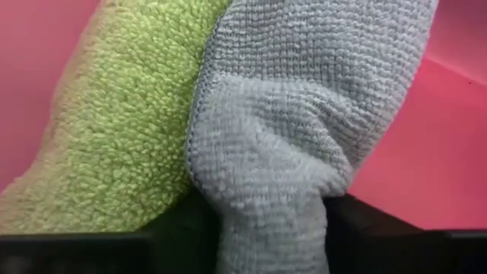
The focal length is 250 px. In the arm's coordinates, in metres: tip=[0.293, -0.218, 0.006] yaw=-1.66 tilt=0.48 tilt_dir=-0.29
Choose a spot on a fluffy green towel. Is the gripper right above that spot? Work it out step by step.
Fluffy green towel: at (121, 130)
Going straight down, the gripper lands at: (265, 179)
Offset right in the image ≈ -0.053 m
Offset up in the image ≈ 0.016 m
Image right, in the arm's axes = (cos(yaw), sin(yaw)) = (cos(-1.66), sin(-1.66)) = (-0.089, -0.996)
Image up, in the arm's axes = (-sin(yaw), cos(yaw)) = (0.996, -0.089)
Move = offset right * image right + offset up * image up = -0.053 * (-0.089, -0.996) + 0.016 * (0.996, -0.089) = (0.021, 0.051) m
Goal = tip + move = (0.293, -0.218) + (0.021, 0.051) = (0.314, -0.167) m
Length of the move = sqrt(0.021^2 + 0.051^2) = 0.055 m
Lined up (within 0.02 m)? 0.055 >= 0.02, so no
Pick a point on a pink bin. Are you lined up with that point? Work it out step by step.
Pink bin: at (396, 167)
Going straight down, the gripper lands at: (265, 179)
Offset right in the image ≈ 0.077 m
Offset up in the image ≈ 0.005 m
Image right, in the arm's axes = (cos(yaw), sin(yaw)) = (cos(-1.66), sin(-1.66)) = (-0.089, -0.996)
Image up, in the arm's axes = (-sin(yaw), cos(yaw)) = (0.996, -0.089)
Move = offset right * image right + offset up * image up = 0.077 * (-0.089, -0.996) + 0.005 * (0.996, -0.089) = (-0.002, -0.077) m
Goal = tip + move = (0.293, -0.218) + (-0.002, -0.077) = (0.291, -0.295) m
Length of the move = sqrt((-0.002)^2 + (-0.077)^2) = 0.077 m
Lined up (within 0.02 m)? 0.077 >= 0.02, so no
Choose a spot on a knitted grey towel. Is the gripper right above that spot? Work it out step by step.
Knitted grey towel: at (305, 130)
Going straight down, the gripper lands at: (265, 179)
Offset right in the image ≈ 0.005 m
Offset up in the image ≈ 0.016 m
Image right, in the arm's axes = (cos(yaw), sin(yaw)) = (cos(-1.66), sin(-1.66)) = (-0.089, -0.996)
Image up, in the arm's axes = (-sin(yaw), cos(yaw)) = (0.996, -0.089)
Move = offset right * image right + offset up * image up = 0.005 * (-0.089, -0.996) + 0.016 * (0.996, -0.089) = (0.015, -0.006) m
Goal = tip + move = (0.293, -0.218) + (0.015, -0.006) = (0.308, -0.224) m
Length of the move = sqrt(0.015^2 + (-0.006)^2) = 0.016 m
Lined up (within 0.02 m)? 0.016 < 0.02, so yes
